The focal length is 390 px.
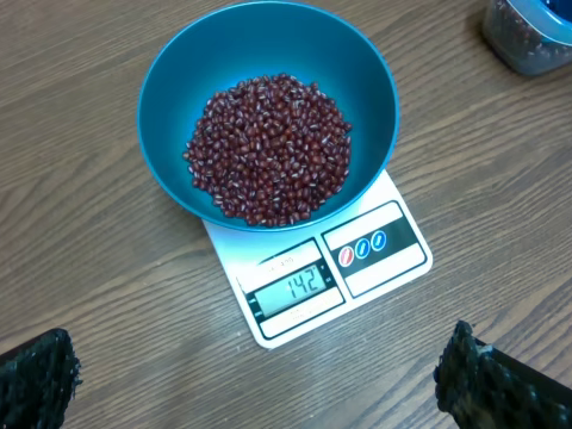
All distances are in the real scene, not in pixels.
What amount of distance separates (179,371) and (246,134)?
0.190 meters

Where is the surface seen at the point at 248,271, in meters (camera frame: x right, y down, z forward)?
(-0.029, 0.043, 0.297)

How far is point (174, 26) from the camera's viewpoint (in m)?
0.389

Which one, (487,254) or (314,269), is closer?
(314,269)

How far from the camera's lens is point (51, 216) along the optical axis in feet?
1.070

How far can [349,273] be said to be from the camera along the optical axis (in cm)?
30.2

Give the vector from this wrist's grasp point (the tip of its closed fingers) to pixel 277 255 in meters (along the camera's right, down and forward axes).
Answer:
(-0.001, -0.002, 0.206)

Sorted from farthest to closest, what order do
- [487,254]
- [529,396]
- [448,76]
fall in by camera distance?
[448,76] → [487,254] → [529,396]

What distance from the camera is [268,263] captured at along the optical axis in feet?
0.981

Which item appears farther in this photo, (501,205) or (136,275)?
(501,205)

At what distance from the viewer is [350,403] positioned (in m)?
0.290

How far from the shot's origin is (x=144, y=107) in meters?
0.246

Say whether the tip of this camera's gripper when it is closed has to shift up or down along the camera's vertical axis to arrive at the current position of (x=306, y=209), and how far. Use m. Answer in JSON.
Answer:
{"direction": "up", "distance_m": 0.038}

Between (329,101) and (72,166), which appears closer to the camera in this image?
(329,101)

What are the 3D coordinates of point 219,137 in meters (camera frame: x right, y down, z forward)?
(-0.052, -0.060, 0.300)

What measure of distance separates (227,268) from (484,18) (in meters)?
0.335

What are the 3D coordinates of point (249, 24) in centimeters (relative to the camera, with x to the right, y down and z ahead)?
(-2.7, -13.9, 28.1)

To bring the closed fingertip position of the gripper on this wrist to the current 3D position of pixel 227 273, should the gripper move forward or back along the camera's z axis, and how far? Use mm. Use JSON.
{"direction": "forward", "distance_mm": 201}

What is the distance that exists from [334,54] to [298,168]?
0.088m

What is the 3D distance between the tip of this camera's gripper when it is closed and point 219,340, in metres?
0.219

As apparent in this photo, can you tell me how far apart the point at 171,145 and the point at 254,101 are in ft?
0.248

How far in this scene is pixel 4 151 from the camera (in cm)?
34.4

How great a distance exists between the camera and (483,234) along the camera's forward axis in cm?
33.0

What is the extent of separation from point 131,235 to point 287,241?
134mm

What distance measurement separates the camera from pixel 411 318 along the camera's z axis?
308 millimetres

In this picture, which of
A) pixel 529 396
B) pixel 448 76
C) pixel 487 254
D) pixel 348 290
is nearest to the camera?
pixel 529 396

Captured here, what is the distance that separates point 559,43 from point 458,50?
0.089 meters
